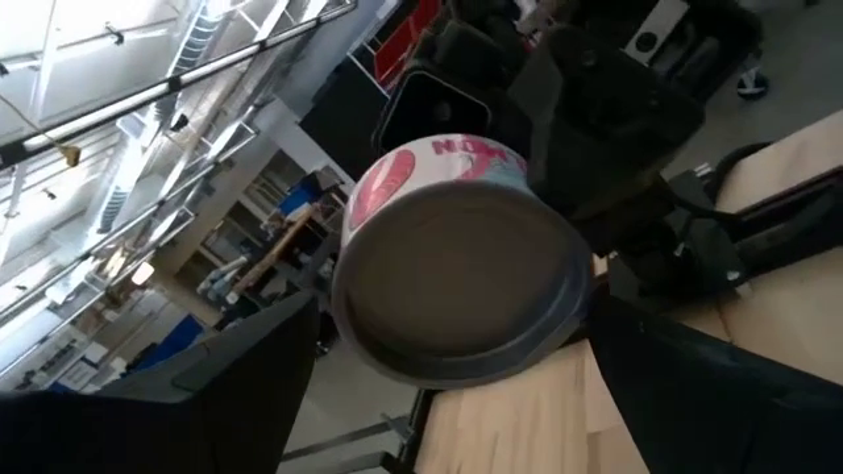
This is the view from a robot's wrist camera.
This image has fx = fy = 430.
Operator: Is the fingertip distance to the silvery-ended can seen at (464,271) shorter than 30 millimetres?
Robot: Yes.
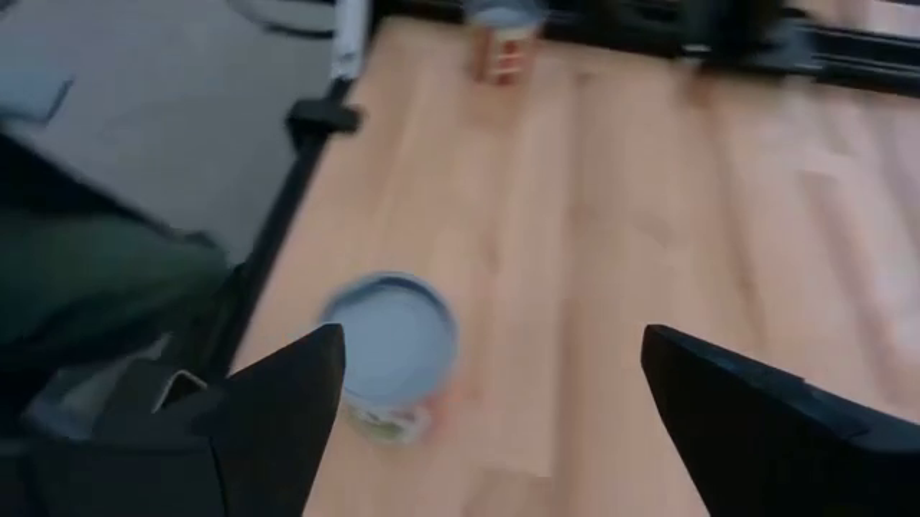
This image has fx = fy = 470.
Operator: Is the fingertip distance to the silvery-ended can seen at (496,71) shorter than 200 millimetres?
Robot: No.
